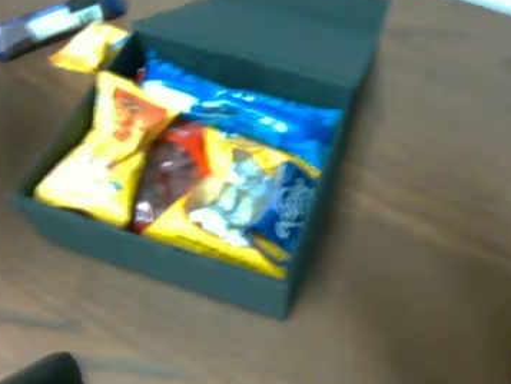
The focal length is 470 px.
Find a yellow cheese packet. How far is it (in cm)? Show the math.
Location: (88, 53)
Endpoints: (68, 69), (117, 27)
Size in the image = sqrt((117 - 68)**2 + (69 - 27)**2) = 65 px
Physical size ~ 6.5 cm
Depth = focal length * physical size / size in the image = 470 * 6.5 / 65 = 47.0 cm
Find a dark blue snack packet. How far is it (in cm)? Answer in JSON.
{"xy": [10, 37], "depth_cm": 46.2}
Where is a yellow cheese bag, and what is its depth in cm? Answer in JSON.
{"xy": [234, 222], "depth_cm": 33.3}
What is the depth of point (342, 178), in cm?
42.6
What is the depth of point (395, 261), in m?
0.387
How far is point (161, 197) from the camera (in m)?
0.356
